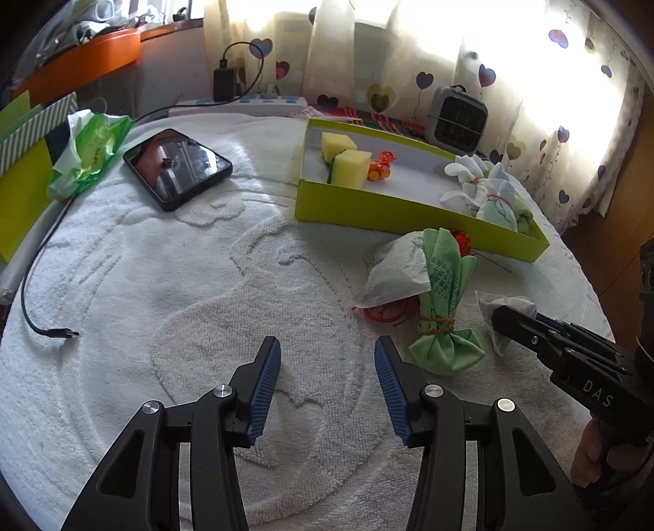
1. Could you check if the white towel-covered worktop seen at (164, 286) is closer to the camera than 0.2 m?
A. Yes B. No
A.
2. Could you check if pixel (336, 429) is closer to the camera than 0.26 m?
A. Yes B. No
A.
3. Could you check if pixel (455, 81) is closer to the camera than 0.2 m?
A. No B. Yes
A.
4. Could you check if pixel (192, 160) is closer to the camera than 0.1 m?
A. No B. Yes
A.
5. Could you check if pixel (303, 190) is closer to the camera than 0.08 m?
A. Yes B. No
B.
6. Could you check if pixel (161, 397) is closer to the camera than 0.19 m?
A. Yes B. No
A.
